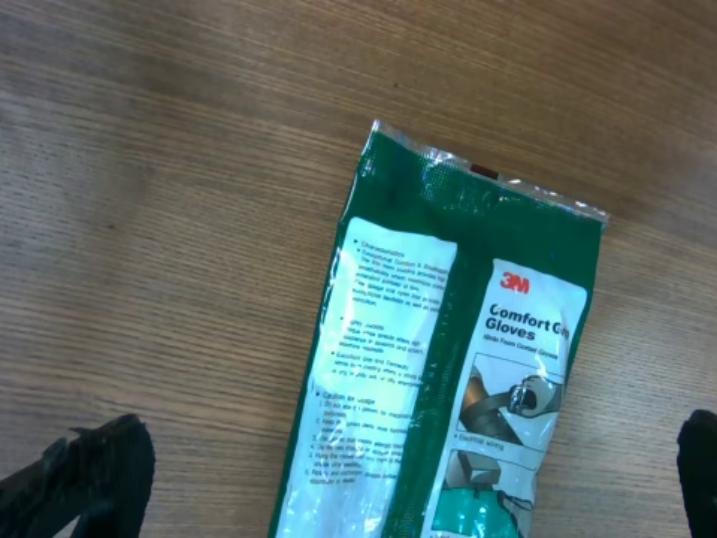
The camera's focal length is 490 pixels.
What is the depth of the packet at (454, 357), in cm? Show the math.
True span ≈ 12.7 cm
Edges: (316, 327), (566, 383)
Span in the image = √((566 − 316)² + (383 − 327)²) = 256 px
Distance = focal length × true span / span in the image = 490 × 12.7 / 256 = 24.3 cm
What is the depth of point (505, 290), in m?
0.236
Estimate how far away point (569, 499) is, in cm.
26.2
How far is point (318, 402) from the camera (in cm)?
20.7
